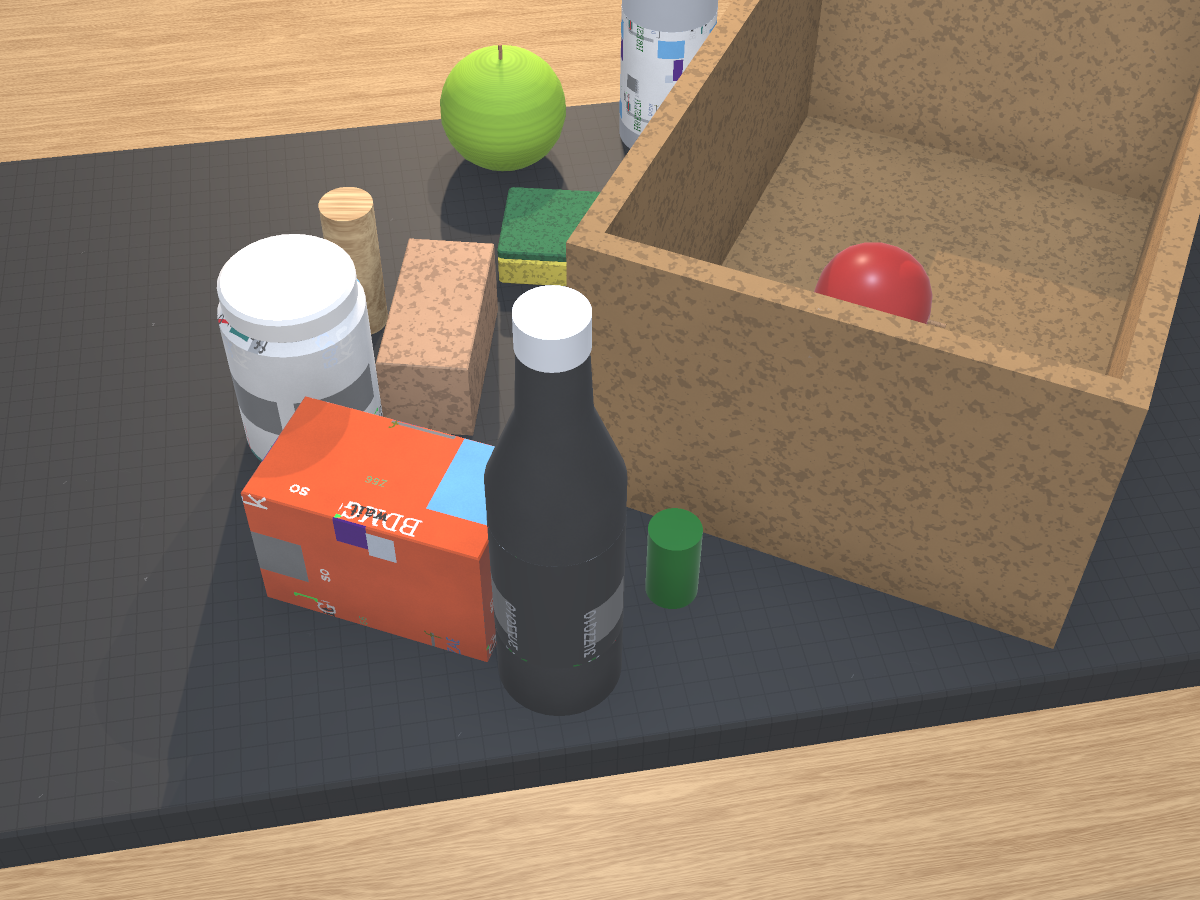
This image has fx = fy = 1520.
the surface at (421, 616) distance from viewpoint: 0.728 m
depth at the box at (439, 335): 0.817 m
the jar at (294, 332) depth value: 0.738 m
the bottle at (556, 517) camera depth: 0.613 m
the bottle at (556, 517) distance from the box at (439, 335): 0.232 m
the cylinder at (673, 558) / the jar at (294, 332) distance: 0.213 m
est. distance the surface at (958, 463) to the surface at (934, 685): 0.117 m
the cylinder at (673, 558) z-depth: 0.731 m
